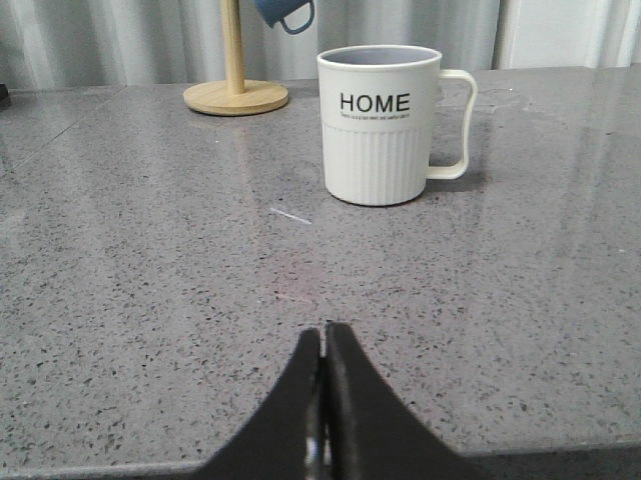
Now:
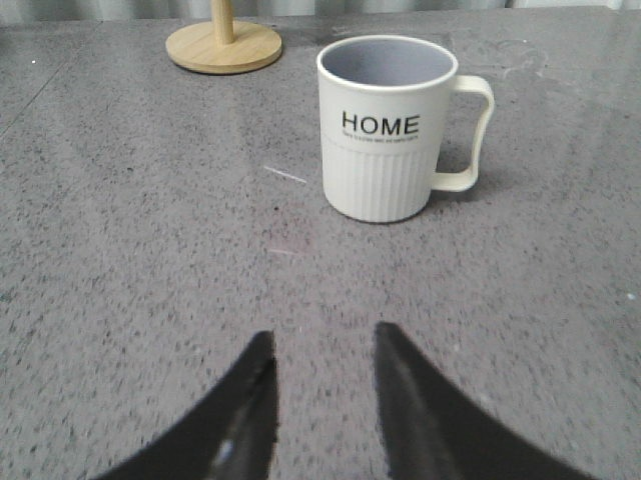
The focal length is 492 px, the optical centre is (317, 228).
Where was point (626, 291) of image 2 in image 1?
[617, 247]
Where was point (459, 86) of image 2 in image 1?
[443, 73]
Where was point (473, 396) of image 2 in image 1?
[471, 322]
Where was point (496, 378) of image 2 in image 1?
[493, 309]
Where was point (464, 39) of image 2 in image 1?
[454, 89]
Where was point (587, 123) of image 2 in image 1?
[571, 139]
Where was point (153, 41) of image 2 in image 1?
[172, 97]
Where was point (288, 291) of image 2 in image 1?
[292, 253]
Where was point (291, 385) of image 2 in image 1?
[293, 316]
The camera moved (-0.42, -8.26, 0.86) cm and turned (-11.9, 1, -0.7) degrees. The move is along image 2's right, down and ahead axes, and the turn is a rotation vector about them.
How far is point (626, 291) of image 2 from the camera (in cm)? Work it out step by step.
Match in image 1: (617, 247)
Lens distortion: small
Without the rotation = (617, 247) rotated by (11.9, -1, 0.7) degrees = (609, 148)
Disparity in y = 148 - 291 = -143 px
Pixels from centre = 148 - 228 = -80 px
Depth = (focal length · move down - pixels from centre · move ahead) / disparity = (492 · (-8.26) - (-80) · 0.86) / (-143) = (-4063.92 - (-68.8)) / (-143) = -3995.12 / (-143) = 27.9 cm
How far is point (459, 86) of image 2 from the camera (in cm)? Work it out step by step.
Match in image 1: (443, 73)
Lens distortion: small
Without the rotation = (443, 73) rotated by (11.9, -1, 0.7) degrees = (448, -46)
Disparity in y = -46 - 86 = -132 px
Pixels from centre = -46 - 228 = -274 px
Depth = (focal length · move down - pixels from centre · move ahead) / disparity = (492 · (-8.26) - (-274) · 0.86) / (-132) = (-4063.92 - (-235.64)) / (-132) = -3828.28 / (-132) = 29.0 cm
